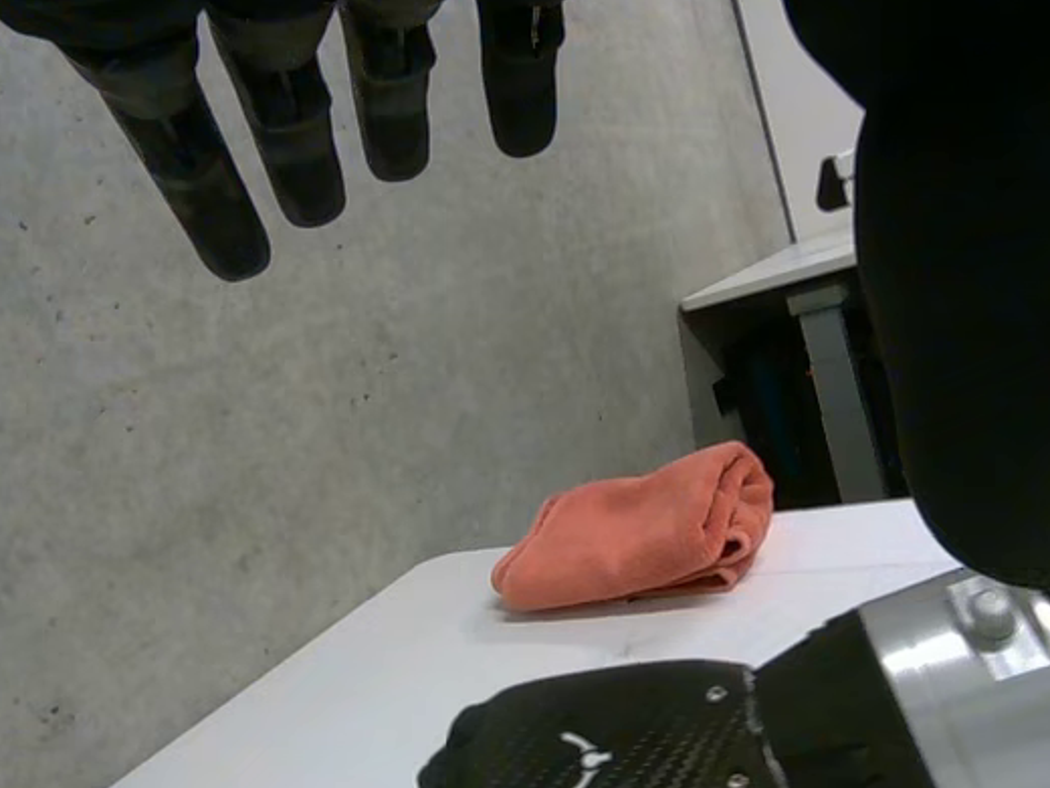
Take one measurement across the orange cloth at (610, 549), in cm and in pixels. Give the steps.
Real span: about 24.7 cm
Endpoints: (493, 585), (774, 500)
Span in the image = sqrt((774 - 493)^2 + (585 - 500)^2) = 294 px
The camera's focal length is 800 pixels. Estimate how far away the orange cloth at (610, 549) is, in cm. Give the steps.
Depth = focal length * real span / span in the image = 800 * 24.7 / 294 = 67.2 cm
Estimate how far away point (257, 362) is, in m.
0.815
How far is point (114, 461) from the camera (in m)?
0.677
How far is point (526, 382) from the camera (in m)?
1.212
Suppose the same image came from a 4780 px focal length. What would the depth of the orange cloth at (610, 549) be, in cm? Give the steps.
Depth = focal length * real span / span in the image = 4780 * 24.7 / 294 = 401.6 cm
